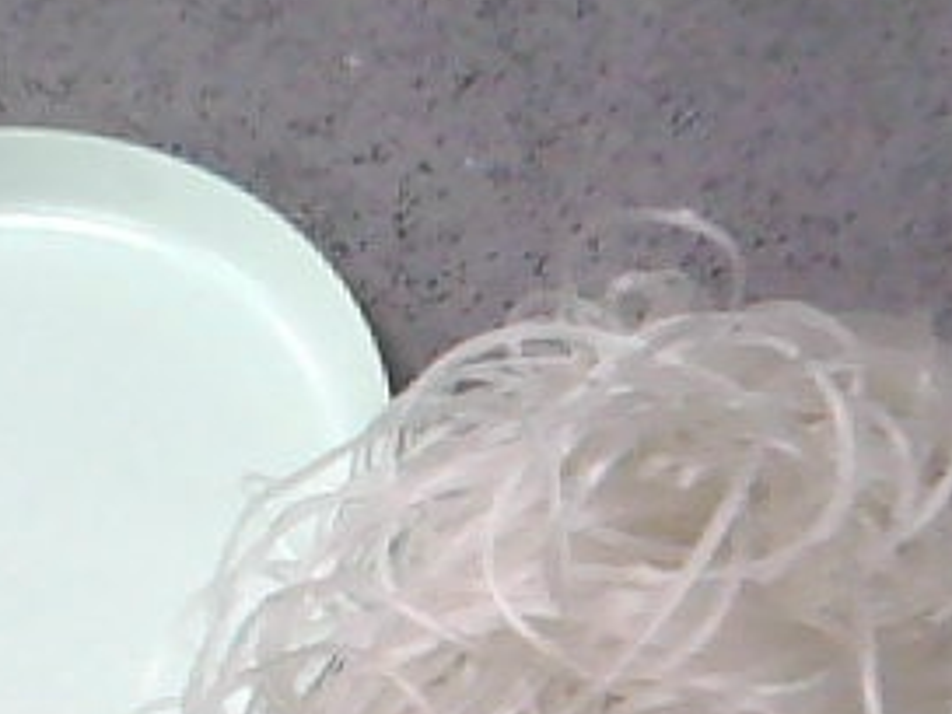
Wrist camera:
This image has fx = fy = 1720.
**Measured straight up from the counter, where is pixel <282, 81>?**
0.0 centimeters

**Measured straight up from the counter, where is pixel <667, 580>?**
10.6 centimeters

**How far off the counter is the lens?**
30.8 centimeters

